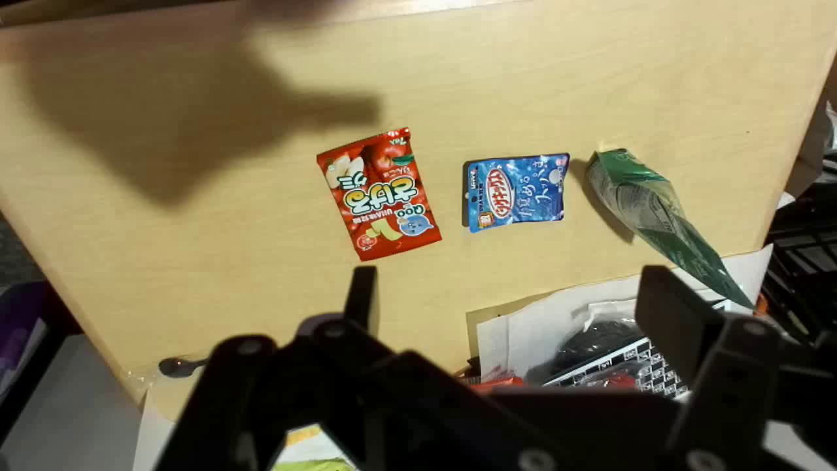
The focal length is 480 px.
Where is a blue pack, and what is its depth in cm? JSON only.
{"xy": [516, 191], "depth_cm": 55.0}
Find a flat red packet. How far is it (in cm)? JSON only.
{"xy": [379, 193], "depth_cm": 52.5}
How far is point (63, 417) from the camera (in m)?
1.168
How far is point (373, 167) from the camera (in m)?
0.507
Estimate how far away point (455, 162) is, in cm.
52.5
